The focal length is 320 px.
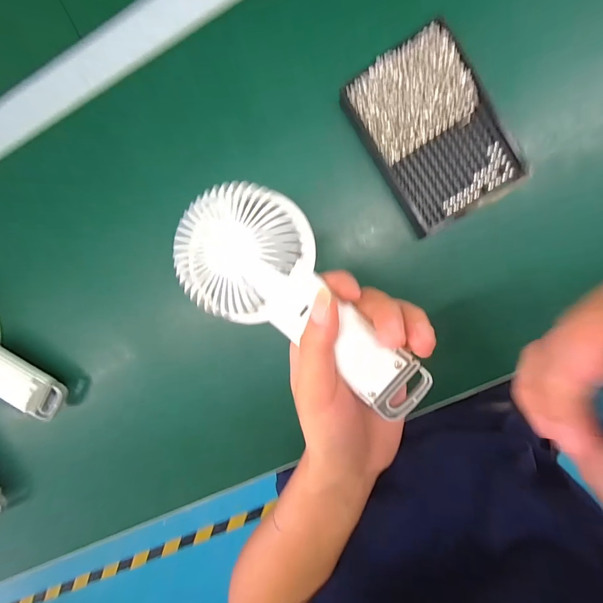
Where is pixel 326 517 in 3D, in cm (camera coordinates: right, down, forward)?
(1.7, 15.0, 22.4)

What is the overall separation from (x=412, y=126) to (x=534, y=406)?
0.705 feet

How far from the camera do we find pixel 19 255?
1.343ft

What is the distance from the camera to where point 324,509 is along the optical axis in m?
0.218

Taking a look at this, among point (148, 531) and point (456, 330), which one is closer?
point (456, 330)

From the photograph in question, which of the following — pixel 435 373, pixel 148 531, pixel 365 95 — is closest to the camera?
pixel 365 95

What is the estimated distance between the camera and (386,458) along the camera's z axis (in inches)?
8.44

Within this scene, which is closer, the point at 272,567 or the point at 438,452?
the point at 272,567

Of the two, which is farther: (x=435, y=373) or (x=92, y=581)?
(x=92, y=581)

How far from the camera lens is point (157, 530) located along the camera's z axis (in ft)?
3.681

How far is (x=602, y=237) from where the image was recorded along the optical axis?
0.263 m

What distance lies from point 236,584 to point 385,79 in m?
0.447

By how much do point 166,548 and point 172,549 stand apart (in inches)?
0.84

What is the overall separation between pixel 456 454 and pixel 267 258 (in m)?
0.289

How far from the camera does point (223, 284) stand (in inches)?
7.51

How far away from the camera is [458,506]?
300 mm

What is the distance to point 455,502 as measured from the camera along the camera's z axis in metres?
0.303

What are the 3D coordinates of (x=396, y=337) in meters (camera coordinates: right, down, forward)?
(0.050, 0.019, 0.169)

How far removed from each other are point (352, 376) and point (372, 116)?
0.662 ft

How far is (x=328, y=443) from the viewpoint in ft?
0.597

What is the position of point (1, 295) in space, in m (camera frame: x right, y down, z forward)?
(-0.334, -0.007, 0.358)

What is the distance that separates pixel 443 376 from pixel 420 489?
0.121 m

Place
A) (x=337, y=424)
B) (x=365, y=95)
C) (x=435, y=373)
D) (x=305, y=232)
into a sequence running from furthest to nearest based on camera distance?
(x=435, y=373), (x=365, y=95), (x=305, y=232), (x=337, y=424)
